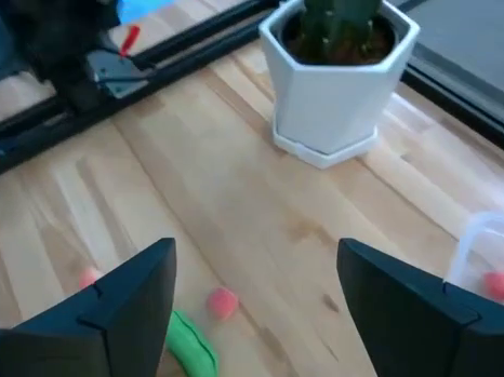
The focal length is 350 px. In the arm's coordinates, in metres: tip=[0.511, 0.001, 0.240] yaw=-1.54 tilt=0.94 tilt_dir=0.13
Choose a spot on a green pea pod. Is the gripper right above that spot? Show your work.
Green pea pod: pixel (189, 347)
Going straight down, the gripper lands at: (284, 361)
Gap right in the picture ≈ -0.079 m
Gap up in the picture ≈ 0.008 m
Picture right, in the arm's axes = (cos(yaw), sin(yaw)) = (cos(-1.54), sin(-1.54)) = (0.031, -1.000)
Picture up, in the arm's axes = (-sin(yaw), cos(yaw)) = (1.000, 0.031)
Move = gap right · picture right + gap up · picture up = -0.079 · (0.031, -1.000) + 0.008 · (1.000, 0.031) = (0.006, 0.079) m
Target = tip + move = (0.511, 0.001) + (0.006, 0.079) = (0.517, 0.080) m
Length of the move = √(0.006² + 0.079²) = 0.079 m
Lined up (within 0.02 m)? 0.079 ≥ 0.02, so no
